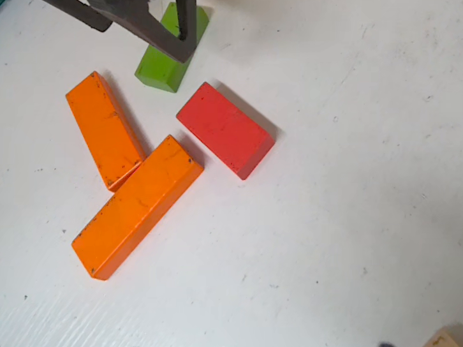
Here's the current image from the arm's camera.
need width of the orange block near (x=168, y=171)
Something like 0.031 metres.
real length of the orange block near (x=168, y=171)?
Somewhere around 0.088 metres.
Planning a pinch grasp: is the red block near (x=227, y=131) narrower than the 0.05 metres finger gap?
yes
How much distance separates the camera from the red block near (x=227, y=131)?
It's roughly 0.262 metres from the lens.
what is distance of the green block near (x=164, y=78) to the camera
Around 0.295 metres.
